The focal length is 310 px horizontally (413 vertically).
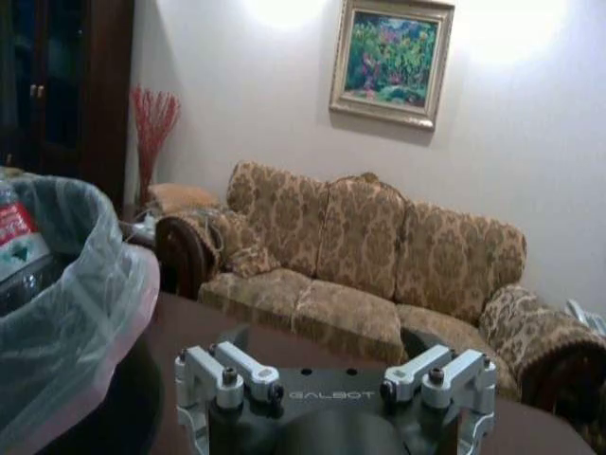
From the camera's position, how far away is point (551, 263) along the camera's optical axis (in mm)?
2173

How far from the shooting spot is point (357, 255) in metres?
2.090

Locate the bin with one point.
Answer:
(85, 314)

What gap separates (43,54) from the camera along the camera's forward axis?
2399mm

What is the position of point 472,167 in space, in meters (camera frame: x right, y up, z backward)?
(1.204, 0.357, -2.231)

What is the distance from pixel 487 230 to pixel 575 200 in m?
0.735

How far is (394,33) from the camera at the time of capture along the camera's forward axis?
7.317 ft

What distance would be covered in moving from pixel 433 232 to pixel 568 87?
118.4 centimetres

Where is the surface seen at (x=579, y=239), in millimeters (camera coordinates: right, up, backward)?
(1890, -32, -2127)

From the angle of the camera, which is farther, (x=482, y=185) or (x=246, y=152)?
(x=246, y=152)

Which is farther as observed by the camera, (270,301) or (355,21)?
(355,21)

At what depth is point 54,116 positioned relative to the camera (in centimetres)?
242.4

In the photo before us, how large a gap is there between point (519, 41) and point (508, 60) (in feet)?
0.347

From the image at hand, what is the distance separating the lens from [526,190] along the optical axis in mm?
2169

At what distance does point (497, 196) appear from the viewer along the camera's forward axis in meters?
2.211

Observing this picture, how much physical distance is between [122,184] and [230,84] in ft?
4.044

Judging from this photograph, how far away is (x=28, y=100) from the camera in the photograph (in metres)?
2.451
